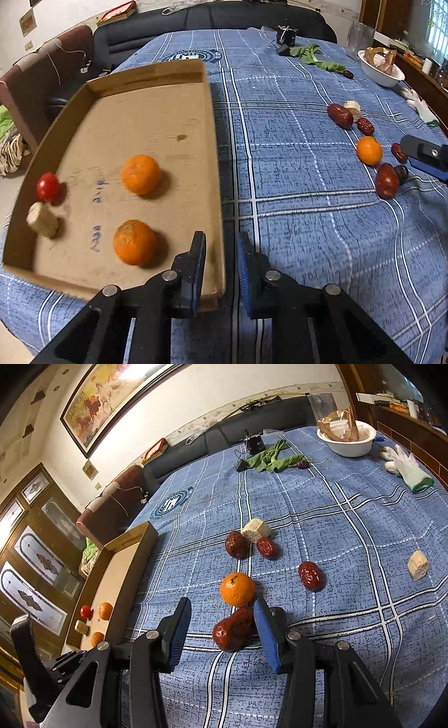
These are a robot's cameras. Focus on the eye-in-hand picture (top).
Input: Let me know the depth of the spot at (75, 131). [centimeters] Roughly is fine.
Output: Approximately 22 cm.
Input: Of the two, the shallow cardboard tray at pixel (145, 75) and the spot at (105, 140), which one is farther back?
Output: The shallow cardboard tray at pixel (145, 75).
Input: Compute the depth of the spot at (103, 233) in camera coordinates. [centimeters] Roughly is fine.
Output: Approximately 14 cm.
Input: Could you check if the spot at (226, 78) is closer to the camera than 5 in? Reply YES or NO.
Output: NO.
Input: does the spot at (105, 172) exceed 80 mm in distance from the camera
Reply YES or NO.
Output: YES.
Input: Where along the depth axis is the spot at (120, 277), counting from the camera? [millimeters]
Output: Approximately 119 mm.
